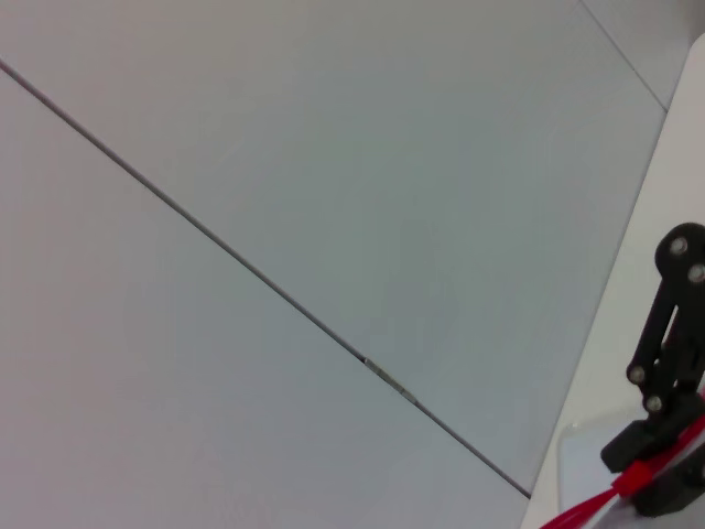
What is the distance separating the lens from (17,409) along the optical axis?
12.47 inches

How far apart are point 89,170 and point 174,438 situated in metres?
0.146

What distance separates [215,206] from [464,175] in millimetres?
197

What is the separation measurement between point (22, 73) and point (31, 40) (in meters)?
0.019

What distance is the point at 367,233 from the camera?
0.437m

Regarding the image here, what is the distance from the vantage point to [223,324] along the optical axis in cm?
37.6

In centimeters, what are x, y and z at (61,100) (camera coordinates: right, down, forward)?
(-14.4, -8.5, 34.5)

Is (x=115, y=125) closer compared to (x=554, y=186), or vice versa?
(x=115, y=125)

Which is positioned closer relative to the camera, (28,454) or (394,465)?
(28,454)

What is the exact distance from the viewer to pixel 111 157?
1.164 ft

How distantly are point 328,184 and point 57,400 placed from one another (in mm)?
200

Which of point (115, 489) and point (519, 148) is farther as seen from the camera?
point (519, 148)

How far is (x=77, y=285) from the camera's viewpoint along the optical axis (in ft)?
1.109

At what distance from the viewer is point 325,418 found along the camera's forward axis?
1.320 ft

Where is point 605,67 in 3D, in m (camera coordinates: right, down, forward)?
(0.233, -0.179, 0.606)

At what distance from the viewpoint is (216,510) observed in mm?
360

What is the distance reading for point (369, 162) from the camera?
44.6cm
